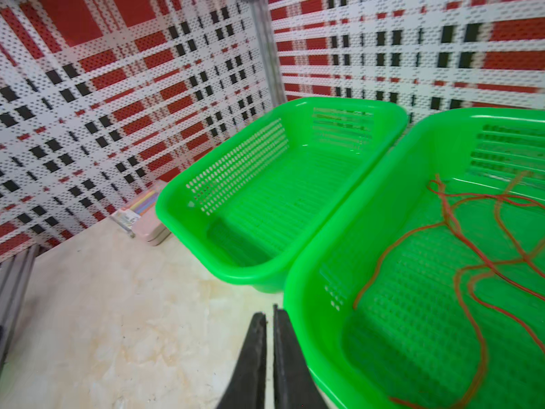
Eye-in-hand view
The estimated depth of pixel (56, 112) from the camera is 467 millimetres.
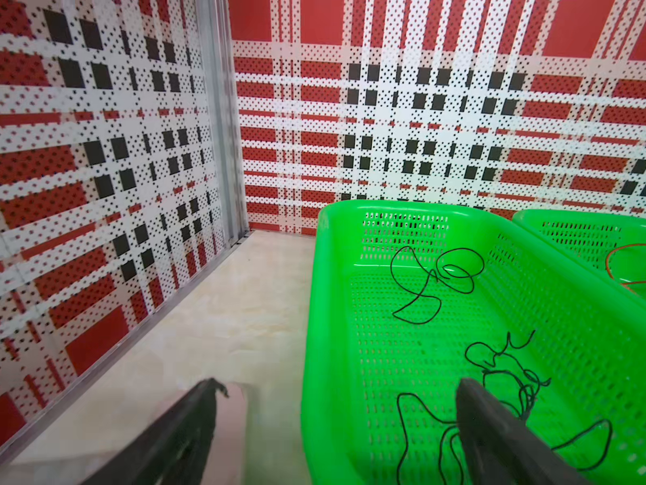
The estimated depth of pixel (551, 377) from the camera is 252 millimetres.
